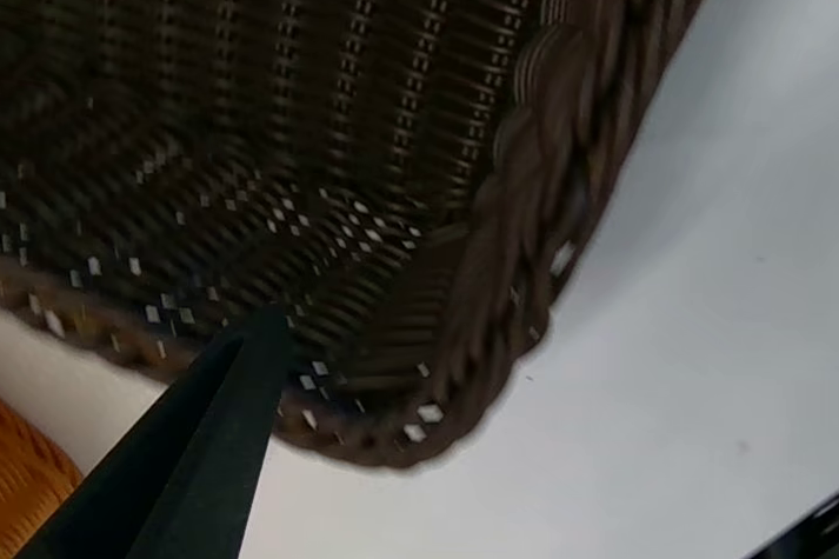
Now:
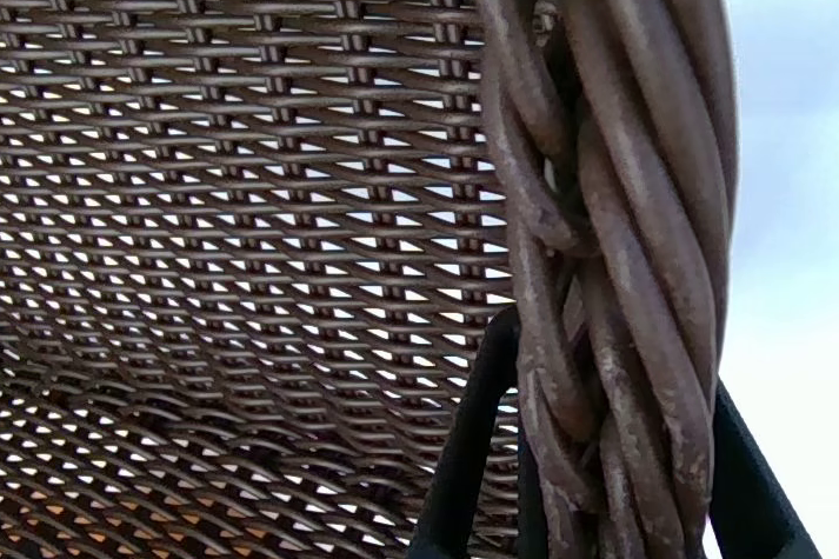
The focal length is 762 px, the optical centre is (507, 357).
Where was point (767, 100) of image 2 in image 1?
out of view
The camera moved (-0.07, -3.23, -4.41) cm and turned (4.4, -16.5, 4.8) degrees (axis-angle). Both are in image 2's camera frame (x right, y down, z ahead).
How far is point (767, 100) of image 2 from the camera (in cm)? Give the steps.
Match in image 1: out of view, so can't triangulate
Estimated depth ≈ 26.4 cm
